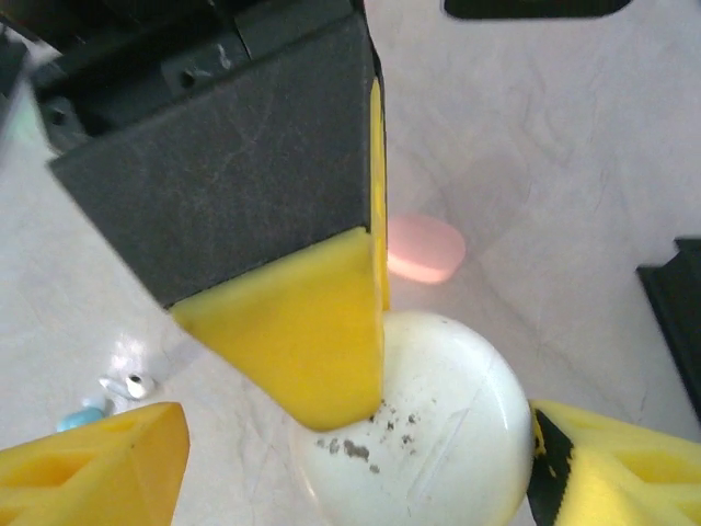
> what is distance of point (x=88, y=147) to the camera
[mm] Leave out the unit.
68
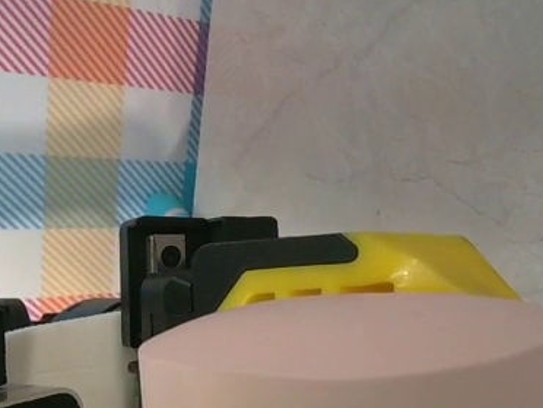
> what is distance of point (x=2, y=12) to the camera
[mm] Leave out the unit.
608
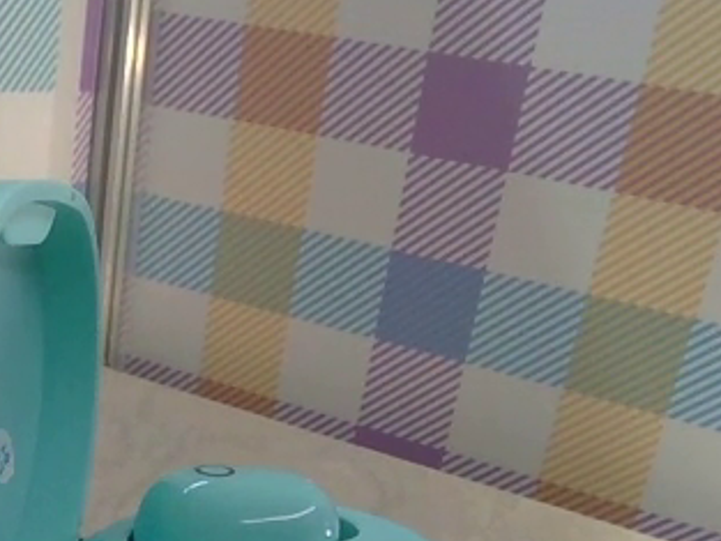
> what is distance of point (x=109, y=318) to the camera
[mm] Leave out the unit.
930
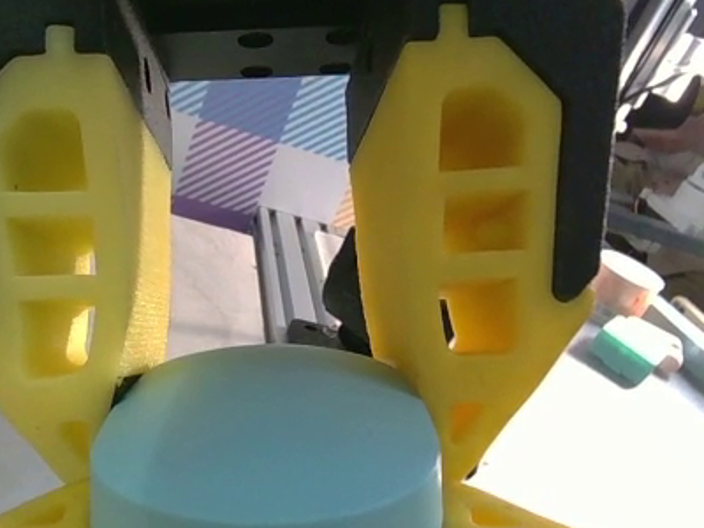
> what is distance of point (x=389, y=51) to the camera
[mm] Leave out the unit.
89
